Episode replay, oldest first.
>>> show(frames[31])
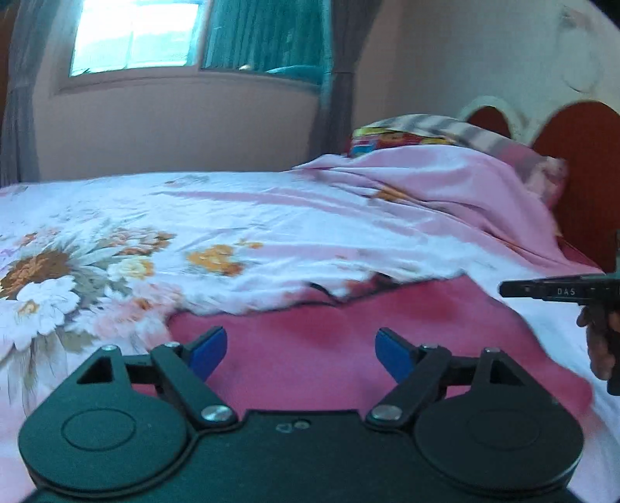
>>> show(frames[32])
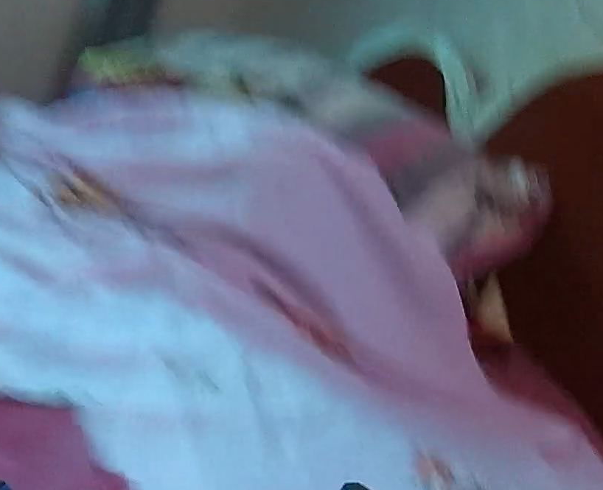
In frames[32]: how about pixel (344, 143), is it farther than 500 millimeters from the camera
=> yep
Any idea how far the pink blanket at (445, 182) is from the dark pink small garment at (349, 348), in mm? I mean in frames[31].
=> 533 millimeters
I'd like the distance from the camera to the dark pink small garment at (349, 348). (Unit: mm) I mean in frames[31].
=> 233 millimeters
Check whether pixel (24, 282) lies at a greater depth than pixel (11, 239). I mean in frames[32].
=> nope
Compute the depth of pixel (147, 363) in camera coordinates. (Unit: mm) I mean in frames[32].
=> 399 millimeters
